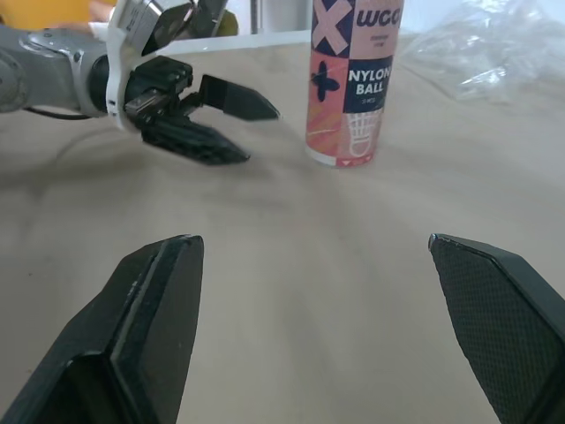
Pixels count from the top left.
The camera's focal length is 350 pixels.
Prompt: Looking from the camera, how much further away is the surface at (176, 109) than the surface at (515, 276) in centimetres?
Response: It's 20.0 cm deeper.

Prompt: Between the surface at (490, 337) and the surface at (326, 234), which is nearer the lens?
Response: The surface at (490, 337) is in front.

Prompt: What's the distance from my viewpoint to the surface at (24, 226) in centimetres?
Response: Its depth is about 24.4 cm.

